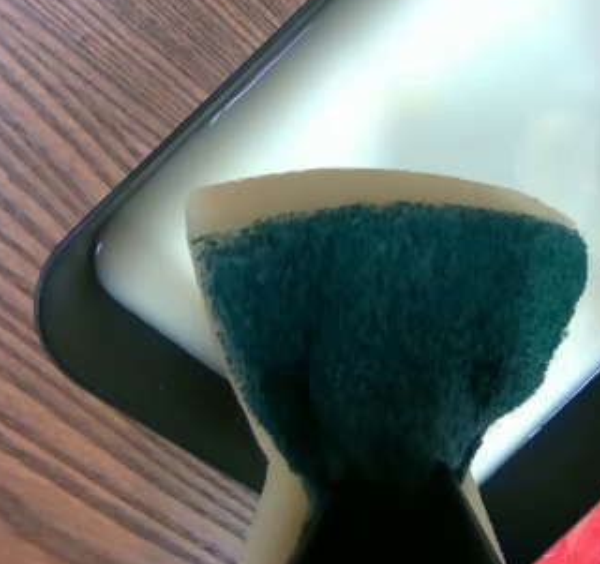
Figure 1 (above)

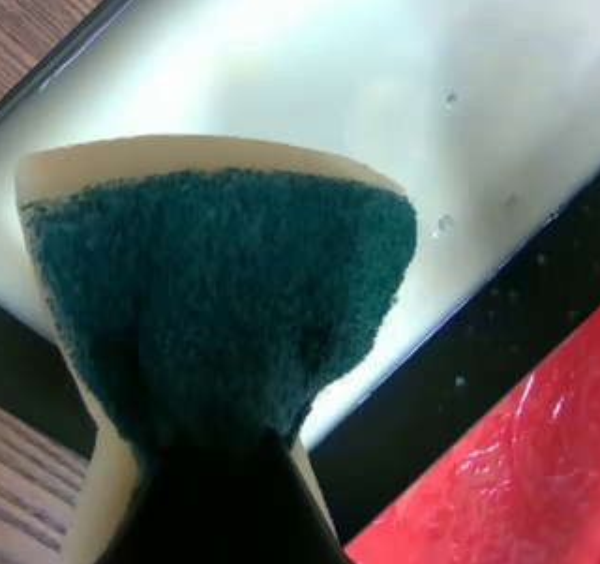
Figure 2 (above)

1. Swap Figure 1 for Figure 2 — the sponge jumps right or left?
left
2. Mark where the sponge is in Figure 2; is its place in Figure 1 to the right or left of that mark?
right
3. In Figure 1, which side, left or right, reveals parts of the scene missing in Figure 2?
left
